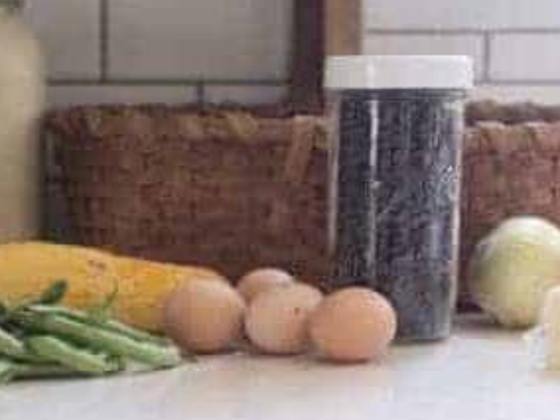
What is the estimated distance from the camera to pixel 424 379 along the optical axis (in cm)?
90

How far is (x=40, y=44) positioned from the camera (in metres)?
1.25

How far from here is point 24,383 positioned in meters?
0.88

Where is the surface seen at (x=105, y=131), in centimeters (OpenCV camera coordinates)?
(-13, -6, 109)

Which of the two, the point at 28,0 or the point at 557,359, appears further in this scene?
the point at 28,0

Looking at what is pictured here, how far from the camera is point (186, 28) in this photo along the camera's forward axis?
1.33 meters

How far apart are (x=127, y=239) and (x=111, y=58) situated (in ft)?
0.88

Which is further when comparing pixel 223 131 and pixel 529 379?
pixel 223 131

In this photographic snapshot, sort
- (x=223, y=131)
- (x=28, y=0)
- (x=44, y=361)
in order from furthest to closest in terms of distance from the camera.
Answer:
(x=28, y=0) → (x=223, y=131) → (x=44, y=361)

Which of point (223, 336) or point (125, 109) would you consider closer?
point (223, 336)

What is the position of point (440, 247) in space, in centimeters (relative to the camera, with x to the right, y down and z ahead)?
(11, 3, 100)

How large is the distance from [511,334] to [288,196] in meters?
0.20

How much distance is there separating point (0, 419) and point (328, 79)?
0.34 metres

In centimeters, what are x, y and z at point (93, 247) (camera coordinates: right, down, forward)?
(-15, 3, 113)

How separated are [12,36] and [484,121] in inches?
16.0

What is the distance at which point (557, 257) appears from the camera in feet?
3.43

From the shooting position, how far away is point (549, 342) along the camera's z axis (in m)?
0.93

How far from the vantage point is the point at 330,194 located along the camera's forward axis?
1.01m

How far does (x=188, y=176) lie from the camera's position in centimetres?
109

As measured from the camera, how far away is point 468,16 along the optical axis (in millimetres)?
1382

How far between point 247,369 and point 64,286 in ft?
0.47

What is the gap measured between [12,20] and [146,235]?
0.68 feet

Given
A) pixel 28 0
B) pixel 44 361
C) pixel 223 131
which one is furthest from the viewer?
pixel 28 0
